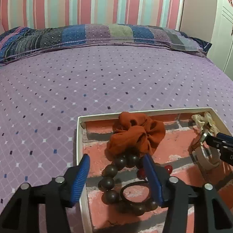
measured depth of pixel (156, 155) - 197 mm
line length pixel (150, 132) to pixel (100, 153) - 86 mm
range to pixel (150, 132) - 196 mm
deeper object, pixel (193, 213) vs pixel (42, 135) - pixel (42, 135)
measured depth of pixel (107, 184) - 143 mm
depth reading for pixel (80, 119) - 207 mm
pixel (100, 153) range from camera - 194 mm
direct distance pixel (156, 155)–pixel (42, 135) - 215 mm
